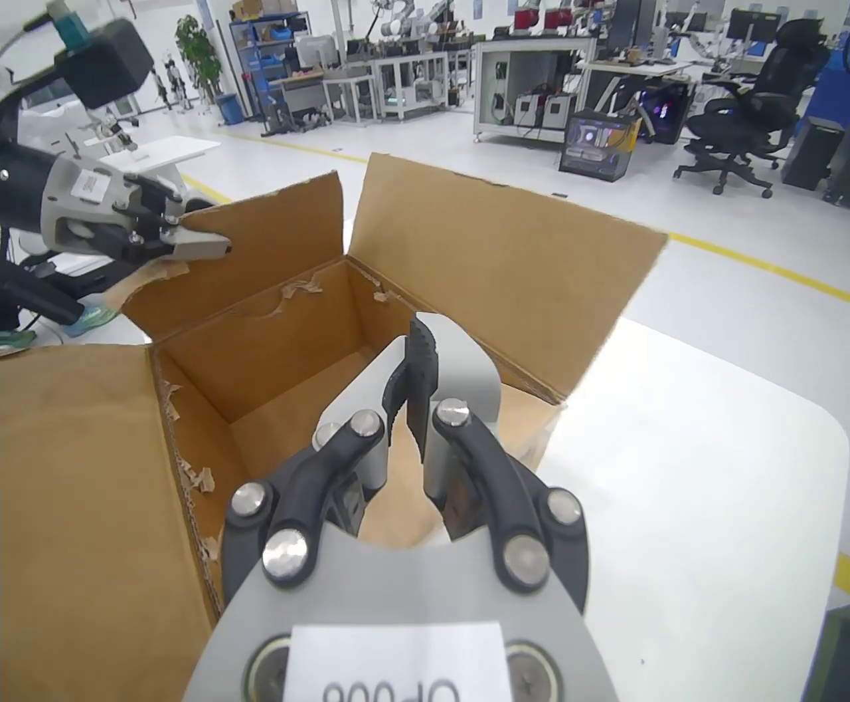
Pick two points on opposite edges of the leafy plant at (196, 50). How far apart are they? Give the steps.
Real size ≈ 118.2 cm
Endpoints: (182, 19), (216, 94)
Size in the image = sqrt((216 - 182)^2 + (94 - 19)^2) = 82 px
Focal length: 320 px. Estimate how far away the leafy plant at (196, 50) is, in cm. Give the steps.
Depth = focal length * real size / size in the image = 320 * 118.2 / 82 = 461.3 cm
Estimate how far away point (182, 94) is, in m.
4.983
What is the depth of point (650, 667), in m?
0.221
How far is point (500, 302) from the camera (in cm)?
25.6
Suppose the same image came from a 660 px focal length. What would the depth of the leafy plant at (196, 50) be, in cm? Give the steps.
Depth = focal length * real size / size in the image = 660 * 118.2 / 82 = 951.4 cm
